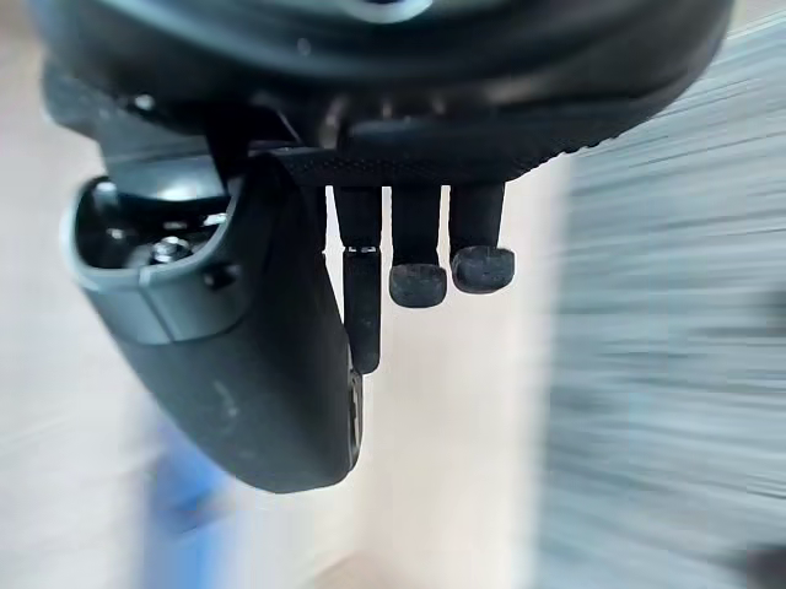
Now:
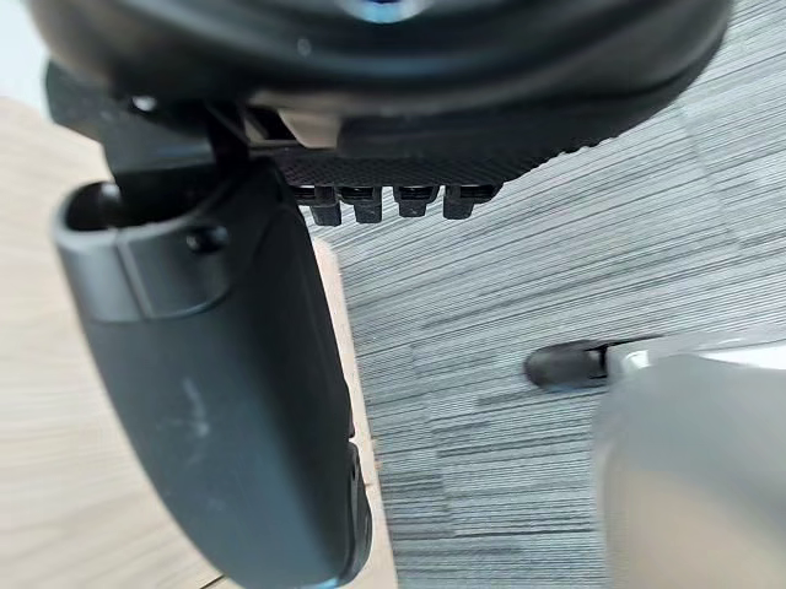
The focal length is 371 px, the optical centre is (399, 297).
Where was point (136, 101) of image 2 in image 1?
on the gripper
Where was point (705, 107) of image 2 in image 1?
out of view
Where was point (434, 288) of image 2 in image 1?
[660, 187]
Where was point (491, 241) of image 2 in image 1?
[770, 127]
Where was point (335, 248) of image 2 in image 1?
hidden
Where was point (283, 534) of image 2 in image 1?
moved
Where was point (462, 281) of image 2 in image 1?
[707, 180]
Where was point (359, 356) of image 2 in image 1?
[538, 258]
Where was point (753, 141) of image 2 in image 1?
out of view
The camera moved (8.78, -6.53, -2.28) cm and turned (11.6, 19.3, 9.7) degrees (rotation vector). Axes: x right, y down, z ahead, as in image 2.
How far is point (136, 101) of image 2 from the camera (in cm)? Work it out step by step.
Match in image 1: it moves with the camera, so can't triangulate
Depth ≈ 4.8 cm
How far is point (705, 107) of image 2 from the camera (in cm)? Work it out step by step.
Match in image 1: out of view, so can't triangulate
Depth ≈ 51.6 cm
